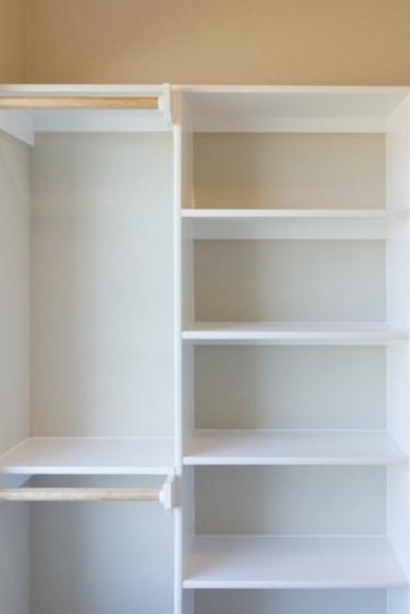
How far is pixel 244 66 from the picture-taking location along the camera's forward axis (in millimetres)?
2185

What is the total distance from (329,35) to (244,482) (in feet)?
4.53

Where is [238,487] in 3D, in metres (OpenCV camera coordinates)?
(0.10, 0.56, 2.16)

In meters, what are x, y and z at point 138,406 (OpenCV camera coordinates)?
(-0.21, 0.31, 2.18)

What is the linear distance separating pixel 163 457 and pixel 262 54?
1235mm

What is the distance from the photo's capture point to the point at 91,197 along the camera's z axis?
7.23 feet

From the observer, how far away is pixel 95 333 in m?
2.19

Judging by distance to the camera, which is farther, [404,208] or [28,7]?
[28,7]

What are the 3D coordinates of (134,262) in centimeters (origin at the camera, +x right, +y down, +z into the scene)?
(-22, -13, 219)

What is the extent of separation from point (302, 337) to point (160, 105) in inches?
27.1

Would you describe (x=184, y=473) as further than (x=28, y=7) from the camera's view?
No

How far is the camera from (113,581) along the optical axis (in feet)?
7.10

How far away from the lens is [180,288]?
1.85 meters

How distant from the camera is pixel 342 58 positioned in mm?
2176

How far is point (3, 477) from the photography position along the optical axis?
190cm

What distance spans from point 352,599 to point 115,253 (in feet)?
4.26

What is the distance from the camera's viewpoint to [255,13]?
2.20 metres

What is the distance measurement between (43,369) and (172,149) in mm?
775

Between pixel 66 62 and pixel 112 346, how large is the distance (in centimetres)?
87

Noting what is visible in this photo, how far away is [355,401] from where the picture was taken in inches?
84.7
